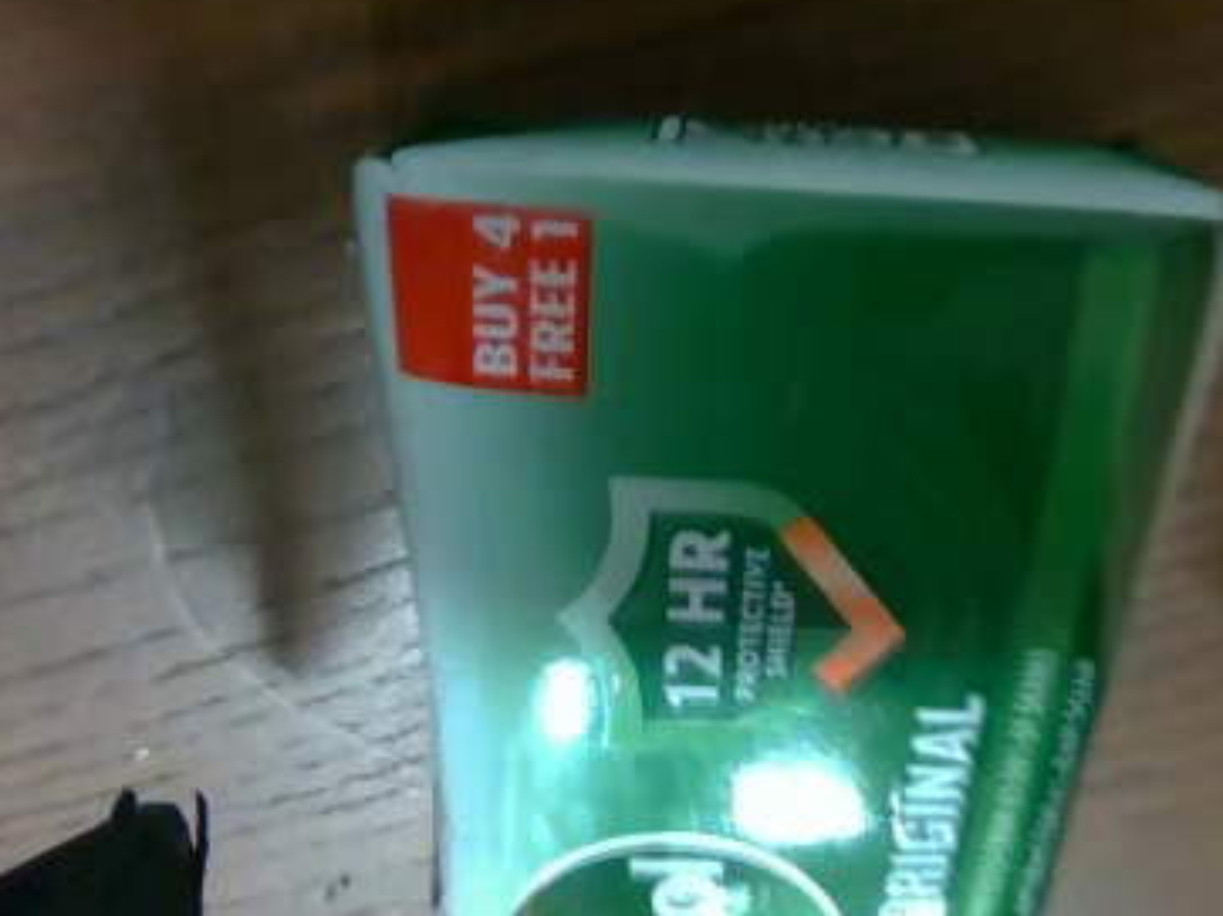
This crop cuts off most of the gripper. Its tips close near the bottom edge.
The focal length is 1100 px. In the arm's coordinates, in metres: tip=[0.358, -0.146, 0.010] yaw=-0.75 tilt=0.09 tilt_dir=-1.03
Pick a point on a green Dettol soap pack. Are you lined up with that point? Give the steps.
Green Dettol soap pack: at (799, 356)
Going straight down, the gripper lands at: (730, 901)
Gap right in the picture ≈ 0.003 m
Gap up in the picture ≈ 0.051 m
Picture right, in the arm's axes = (cos(yaw), sin(yaw)) = (cos(-0.75), sin(-0.75)) = (0.732, -0.682)
Picture up, in the arm's axes = (-sin(yaw), cos(yaw)) = (0.682, 0.732)
Move = gap right × picture right + gap up × picture up = 0.003 × (0.732, -0.682) + 0.051 × (0.682, 0.732) = (0.037, 0.035) m
Goal = tip + move = (0.358, -0.146) + (0.037, 0.035) = (0.395, -0.111) m
Length of the move = √(0.037² + 0.035²) = 0.051 m
Lined up (within 0.02 m)? 0.051 ≥ 0.02, so no
